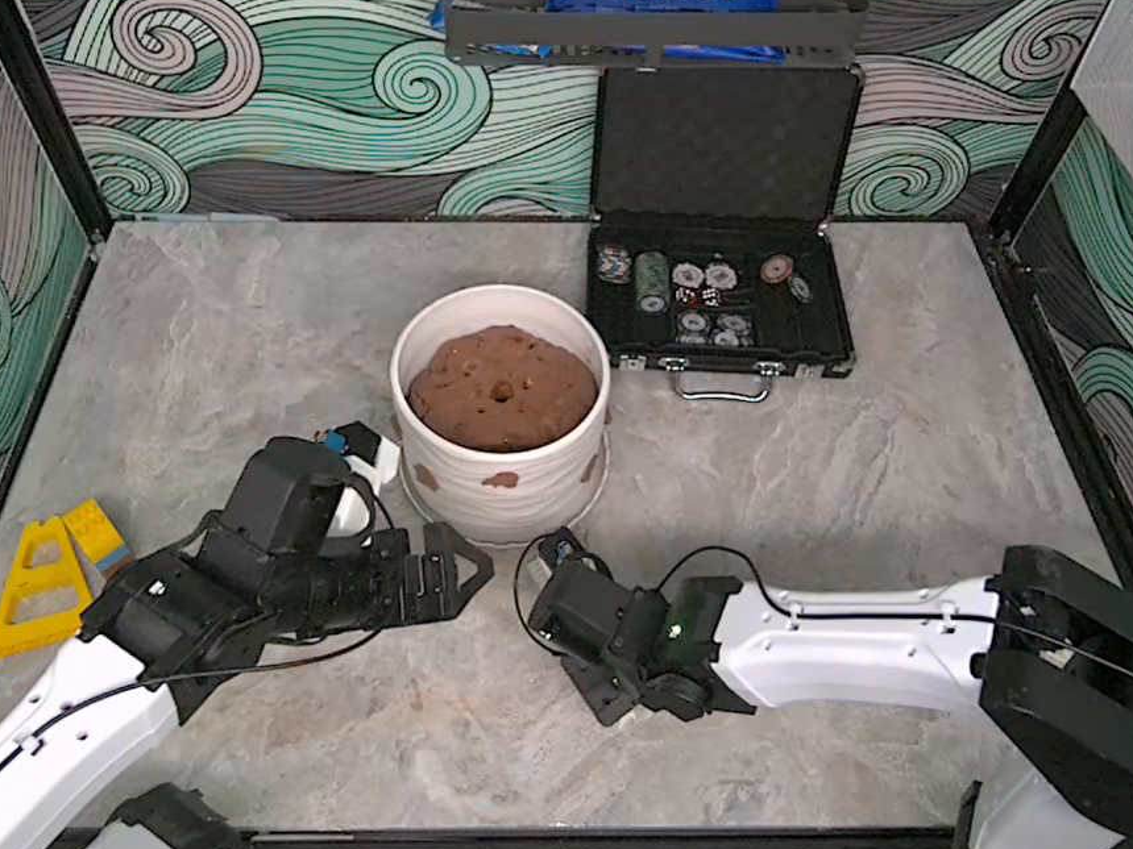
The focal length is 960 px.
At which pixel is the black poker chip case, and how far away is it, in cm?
(712, 254), 118.5 cm
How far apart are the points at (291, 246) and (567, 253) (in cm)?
34.8
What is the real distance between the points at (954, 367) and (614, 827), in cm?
62.7
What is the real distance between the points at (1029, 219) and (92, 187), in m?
1.206
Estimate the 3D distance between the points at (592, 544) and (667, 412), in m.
0.183
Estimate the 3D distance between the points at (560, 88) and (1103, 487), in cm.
74.0
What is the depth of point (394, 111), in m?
1.156
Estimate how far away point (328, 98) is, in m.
1.141
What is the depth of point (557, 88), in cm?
112.9
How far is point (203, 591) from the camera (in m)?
0.542
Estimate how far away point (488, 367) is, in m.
0.947
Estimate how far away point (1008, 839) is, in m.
0.584
